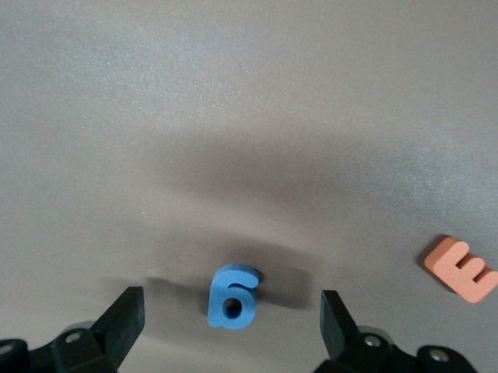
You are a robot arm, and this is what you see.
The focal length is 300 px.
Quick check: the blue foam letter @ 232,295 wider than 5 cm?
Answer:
No.
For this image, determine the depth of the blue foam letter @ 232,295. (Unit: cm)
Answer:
14.9 cm.
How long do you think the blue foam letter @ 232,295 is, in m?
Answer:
0.034 m.
